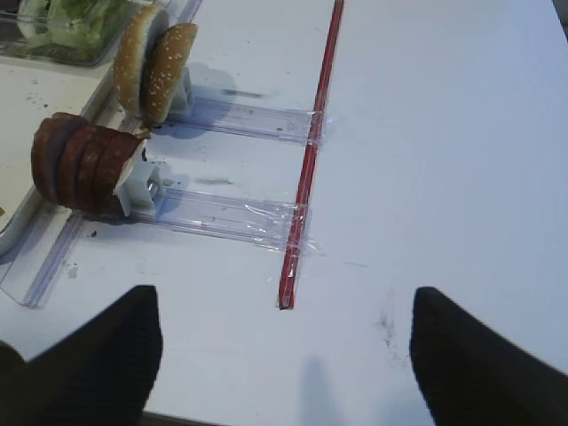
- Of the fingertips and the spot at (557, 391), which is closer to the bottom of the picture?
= the spot at (557, 391)
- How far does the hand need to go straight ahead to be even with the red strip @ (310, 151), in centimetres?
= 25.8
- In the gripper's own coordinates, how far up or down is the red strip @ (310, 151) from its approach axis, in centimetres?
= 2.3 down
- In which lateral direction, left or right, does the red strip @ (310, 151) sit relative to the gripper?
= right
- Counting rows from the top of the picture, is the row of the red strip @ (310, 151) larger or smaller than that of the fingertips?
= smaller
